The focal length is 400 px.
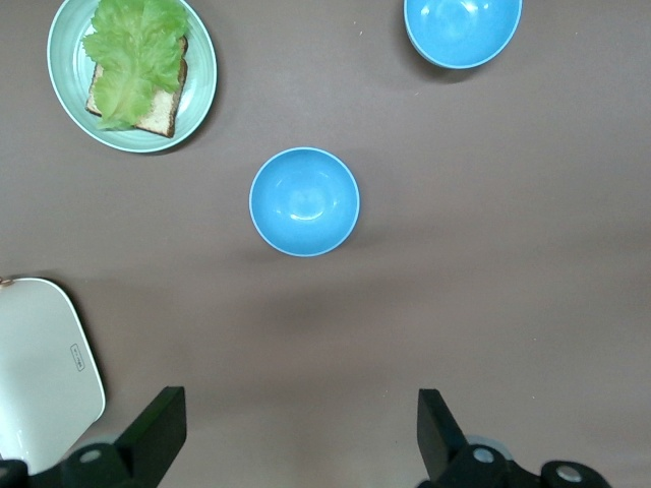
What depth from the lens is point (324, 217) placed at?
51.9cm

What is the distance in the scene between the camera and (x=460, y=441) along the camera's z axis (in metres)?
0.12

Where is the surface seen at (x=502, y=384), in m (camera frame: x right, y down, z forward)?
(0.267, 0.209, 0.601)

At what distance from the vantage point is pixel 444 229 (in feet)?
1.79

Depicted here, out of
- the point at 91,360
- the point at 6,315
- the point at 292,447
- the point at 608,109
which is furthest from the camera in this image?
the point at 292,447

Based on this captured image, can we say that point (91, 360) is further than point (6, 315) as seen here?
Yes

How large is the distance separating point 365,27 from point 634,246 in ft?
1.58

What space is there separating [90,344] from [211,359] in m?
0.18

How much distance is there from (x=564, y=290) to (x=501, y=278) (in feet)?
0.32

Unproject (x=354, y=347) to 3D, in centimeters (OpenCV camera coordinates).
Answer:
(3.8, 14.6, 58.2)

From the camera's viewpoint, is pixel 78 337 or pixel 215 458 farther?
pixel 215 458

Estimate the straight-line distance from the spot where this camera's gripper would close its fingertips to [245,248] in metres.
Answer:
0.40

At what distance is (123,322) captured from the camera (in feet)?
1.86

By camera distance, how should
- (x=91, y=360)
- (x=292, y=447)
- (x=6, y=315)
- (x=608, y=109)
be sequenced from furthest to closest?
1. (x=292, y=447)
2. (x=91, y=360)
3. (x=608, y=109)
4. (x=6, y=315)

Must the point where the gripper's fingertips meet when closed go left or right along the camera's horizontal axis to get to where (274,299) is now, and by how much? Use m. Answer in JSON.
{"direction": "left", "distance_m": 0.067}

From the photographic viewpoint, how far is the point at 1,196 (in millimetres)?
523

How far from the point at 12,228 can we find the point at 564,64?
0.76m

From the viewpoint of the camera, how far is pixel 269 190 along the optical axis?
497 mm

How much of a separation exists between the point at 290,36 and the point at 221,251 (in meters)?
0.29

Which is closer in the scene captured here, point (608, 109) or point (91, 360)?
point (608, 109)

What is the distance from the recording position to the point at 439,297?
0.57 m

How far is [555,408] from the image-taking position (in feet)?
2.01

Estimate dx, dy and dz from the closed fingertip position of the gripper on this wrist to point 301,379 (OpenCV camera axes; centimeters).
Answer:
(-3.0, 13.5, 42.7)

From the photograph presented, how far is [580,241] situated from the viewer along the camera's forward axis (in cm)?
55.5

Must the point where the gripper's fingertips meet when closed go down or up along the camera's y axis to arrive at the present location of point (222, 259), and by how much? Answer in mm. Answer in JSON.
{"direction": "up", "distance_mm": 46}

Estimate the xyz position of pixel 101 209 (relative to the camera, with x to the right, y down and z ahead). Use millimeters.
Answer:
(-308, -52, 530)

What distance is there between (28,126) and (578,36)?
0.71 metres
